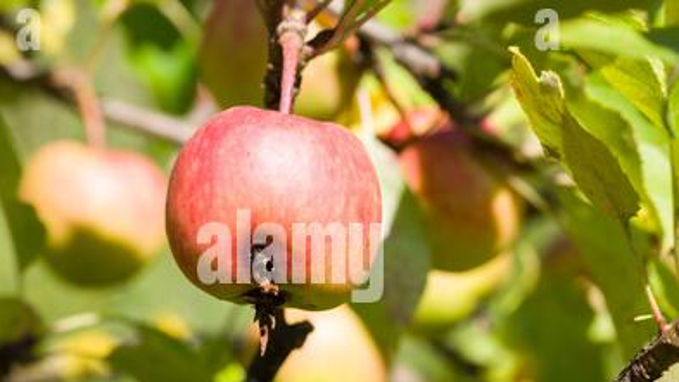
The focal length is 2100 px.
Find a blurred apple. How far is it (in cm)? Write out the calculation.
Location: (456, 191)
Edges: (417, 113), (491, 258)
Size in the image = √((491 - 417)² + (258 - 113)²) = 163 px
True size ≈ 6.3 cm
Distance = focal length · true size / size in the image = 2100 · 6.3 / 163 = 81.2 cm
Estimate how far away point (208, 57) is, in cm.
77.3
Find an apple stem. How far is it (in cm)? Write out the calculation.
Location: (291, 56)
Edges: (285, 113), (294, 11)
Size in the image = √((294 - 285)² + (113 - 11)²) = 102 px
True size ≈ 2.9 cm
Distance = focal length · true size / size in the image = 2100 · 2.9 / 102 = 59.7 cm
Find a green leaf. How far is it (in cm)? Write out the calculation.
Location: (396, 256)
Edges: (389, 356), (394, 154)
Size in the image = √((394 - 389)² + (356 - 154)²) = 202 px
True size ≈ 7.1 cm
Distance = focal length · true size / size in the image = 2100 · 7.1 / 202 = 73.8 cm
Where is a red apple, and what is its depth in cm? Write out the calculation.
Location: (279, 199)
Edges: (170, 185), (379, 227)
Size in the image = √((379 - 170)² + (227 - 185)²) = 213 px
True size ≈ 5.6 cm
Distance = focal length · true size / size in the image = 2100 · 5.6 / 213 = 55.2 cm
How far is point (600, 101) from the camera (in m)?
0.70
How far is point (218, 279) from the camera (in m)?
0.56
